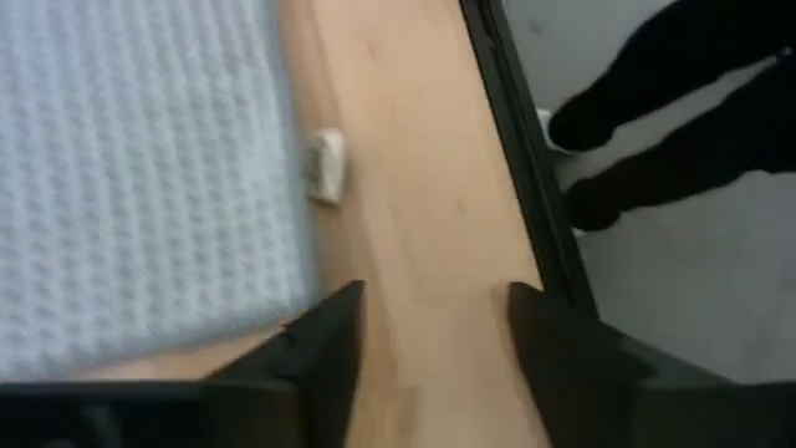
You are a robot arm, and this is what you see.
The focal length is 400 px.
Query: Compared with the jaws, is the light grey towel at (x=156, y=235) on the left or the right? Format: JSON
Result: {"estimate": "left"}
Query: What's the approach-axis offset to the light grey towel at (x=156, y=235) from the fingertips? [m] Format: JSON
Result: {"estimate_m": 0.027}
